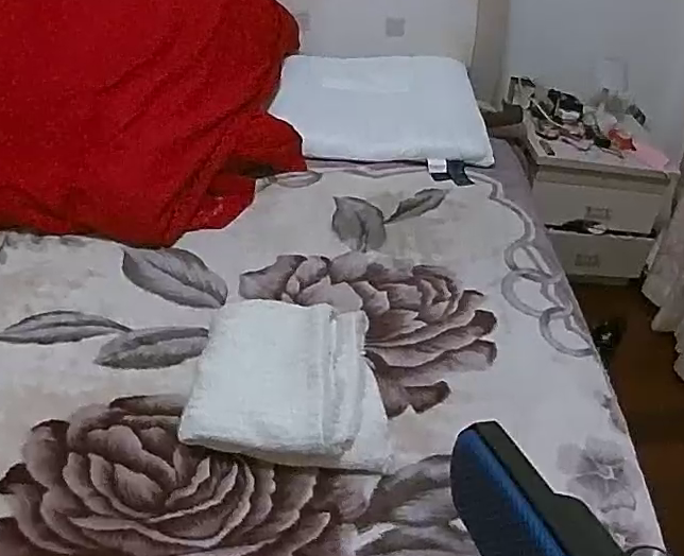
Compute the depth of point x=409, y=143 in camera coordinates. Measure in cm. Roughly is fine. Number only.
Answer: 142
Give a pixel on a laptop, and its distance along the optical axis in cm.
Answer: not found
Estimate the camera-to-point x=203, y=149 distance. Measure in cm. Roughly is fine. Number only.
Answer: 118
